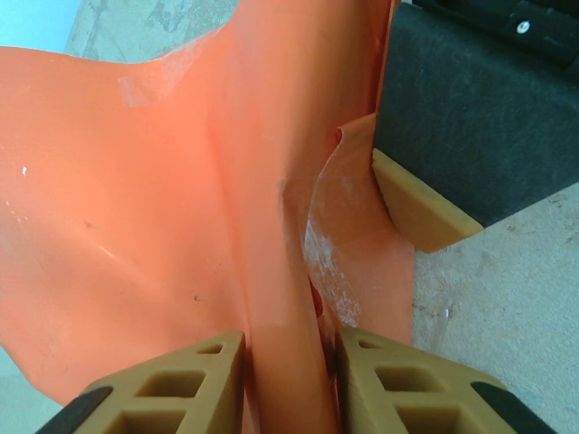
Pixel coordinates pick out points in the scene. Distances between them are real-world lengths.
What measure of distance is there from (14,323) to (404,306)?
6.28 inches

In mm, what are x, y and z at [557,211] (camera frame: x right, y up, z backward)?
(92, 1, -118)

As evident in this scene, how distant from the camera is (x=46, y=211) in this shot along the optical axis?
127mm

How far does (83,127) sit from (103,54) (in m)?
0.28

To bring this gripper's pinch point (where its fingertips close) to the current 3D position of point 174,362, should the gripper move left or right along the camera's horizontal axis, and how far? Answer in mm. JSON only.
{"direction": "left", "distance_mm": 24}

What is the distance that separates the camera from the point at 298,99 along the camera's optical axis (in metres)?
0.08

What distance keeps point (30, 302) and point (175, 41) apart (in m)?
0.22

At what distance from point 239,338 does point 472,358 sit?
0.09 metres

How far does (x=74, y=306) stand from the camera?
0.13m

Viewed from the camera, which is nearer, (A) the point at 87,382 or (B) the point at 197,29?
(A) the point at 87,382

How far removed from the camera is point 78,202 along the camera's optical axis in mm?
125

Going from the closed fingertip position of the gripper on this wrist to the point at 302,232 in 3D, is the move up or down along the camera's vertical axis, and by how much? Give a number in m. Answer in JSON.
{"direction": "up", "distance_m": 0.030}

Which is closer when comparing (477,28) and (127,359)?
(477,28)

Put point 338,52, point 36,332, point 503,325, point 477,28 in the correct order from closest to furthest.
point 477,28, point 338,52, point 503,325, point 36,332

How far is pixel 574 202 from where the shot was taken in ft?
0.38

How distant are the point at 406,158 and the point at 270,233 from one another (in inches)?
1.64

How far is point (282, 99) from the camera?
0.09m

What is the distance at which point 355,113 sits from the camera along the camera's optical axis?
92 mm

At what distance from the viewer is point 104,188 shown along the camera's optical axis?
4.89 inches

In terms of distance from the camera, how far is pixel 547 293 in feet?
0.38

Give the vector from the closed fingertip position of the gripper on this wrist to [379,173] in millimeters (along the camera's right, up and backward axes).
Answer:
(25, 46, -5)

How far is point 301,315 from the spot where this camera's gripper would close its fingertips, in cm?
2.3

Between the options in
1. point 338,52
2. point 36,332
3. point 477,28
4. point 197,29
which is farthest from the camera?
point 197,29

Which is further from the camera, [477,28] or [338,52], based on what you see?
[338,52]

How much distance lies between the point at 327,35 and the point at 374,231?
0.06 metres

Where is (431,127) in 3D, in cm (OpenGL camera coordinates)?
(3.4, 2.0, -8.1)

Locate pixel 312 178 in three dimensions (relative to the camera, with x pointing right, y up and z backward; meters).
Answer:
(0.006, 0.008, -0.083)
